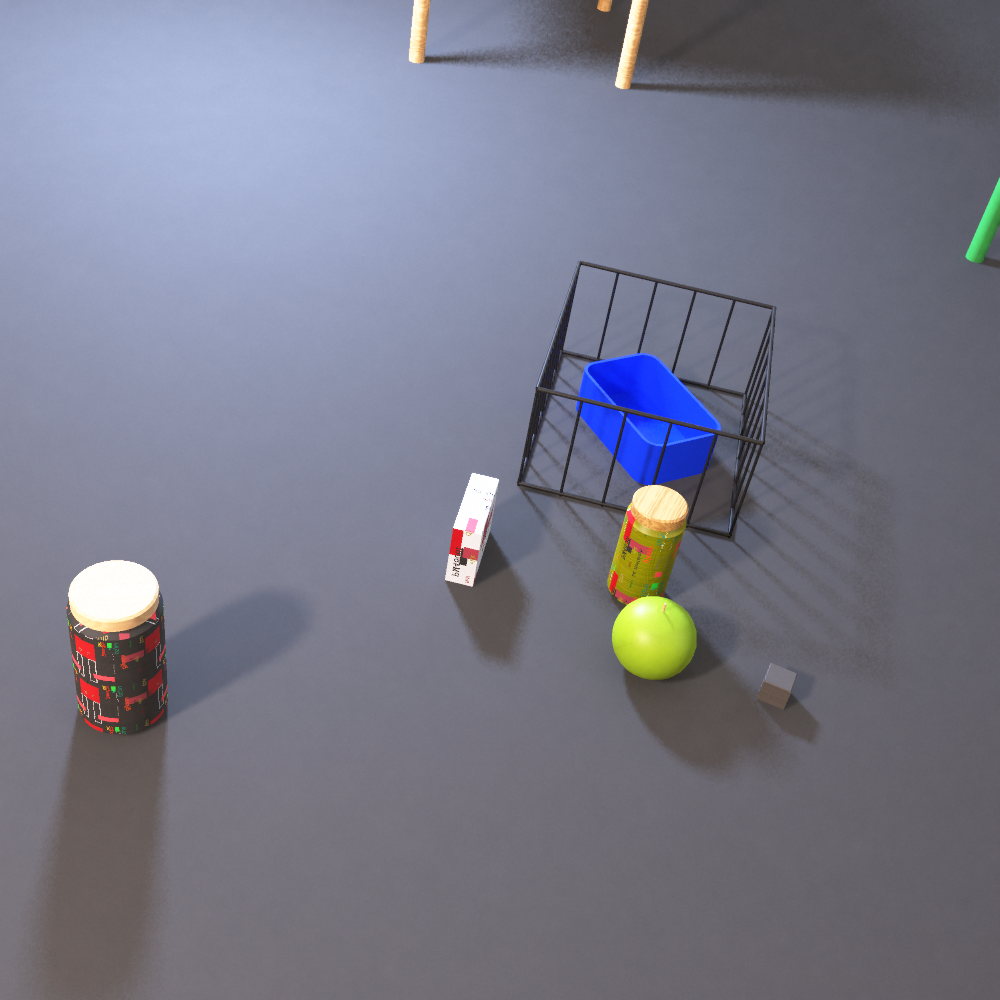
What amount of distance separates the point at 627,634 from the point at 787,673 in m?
0.167

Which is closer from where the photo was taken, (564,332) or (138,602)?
(138,602)

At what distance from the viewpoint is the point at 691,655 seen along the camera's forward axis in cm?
121.1

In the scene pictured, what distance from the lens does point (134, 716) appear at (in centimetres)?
108.7

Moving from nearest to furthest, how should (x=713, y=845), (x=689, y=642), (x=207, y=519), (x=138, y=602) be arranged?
(x=138, y=602) < (x=713, y=845) < (x=689, y=642) < (x=207, y=519)

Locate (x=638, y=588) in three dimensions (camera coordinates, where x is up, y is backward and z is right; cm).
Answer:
(-9.0, -128.5, 14.1)

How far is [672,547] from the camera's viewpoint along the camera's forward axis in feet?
4.112

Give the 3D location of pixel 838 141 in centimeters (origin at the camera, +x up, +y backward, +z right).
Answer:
(64.4, -227.2, 60.8)

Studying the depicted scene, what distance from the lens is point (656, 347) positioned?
1684 mm

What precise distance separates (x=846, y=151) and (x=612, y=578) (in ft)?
4.178

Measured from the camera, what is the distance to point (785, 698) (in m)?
1.223

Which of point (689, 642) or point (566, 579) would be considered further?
point (566, 579)

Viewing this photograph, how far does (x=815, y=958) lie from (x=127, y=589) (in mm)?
639

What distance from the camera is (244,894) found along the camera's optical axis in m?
1.007

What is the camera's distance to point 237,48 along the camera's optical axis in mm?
2209

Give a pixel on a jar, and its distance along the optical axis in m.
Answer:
(648,544), 1.245 m

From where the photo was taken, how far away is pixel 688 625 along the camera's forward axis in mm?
1206

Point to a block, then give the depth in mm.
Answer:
[777, 686], 1218 mm

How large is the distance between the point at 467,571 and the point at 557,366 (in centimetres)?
41.7
